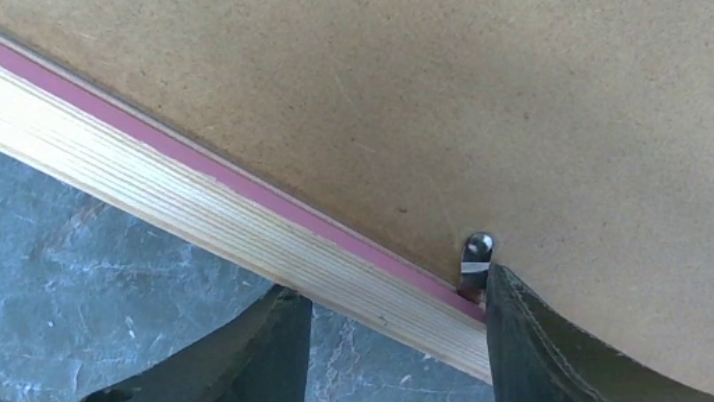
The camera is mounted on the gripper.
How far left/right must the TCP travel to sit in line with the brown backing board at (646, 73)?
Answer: Right by 5.3 cm.
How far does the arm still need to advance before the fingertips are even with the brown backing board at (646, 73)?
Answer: Around 2.1 cm.
